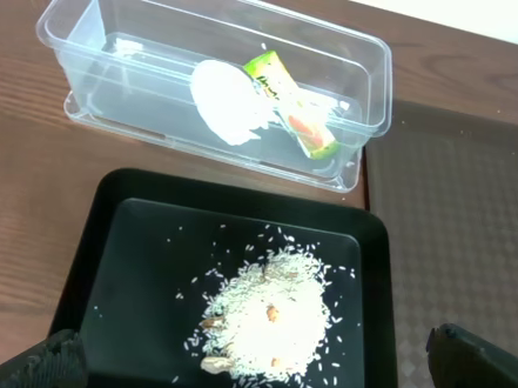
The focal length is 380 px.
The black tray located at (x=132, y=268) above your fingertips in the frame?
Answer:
yes
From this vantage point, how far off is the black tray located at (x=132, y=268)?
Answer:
approximately 0.34 m
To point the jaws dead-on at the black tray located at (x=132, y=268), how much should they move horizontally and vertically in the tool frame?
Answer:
0.11 m to the left; 0.12 m down
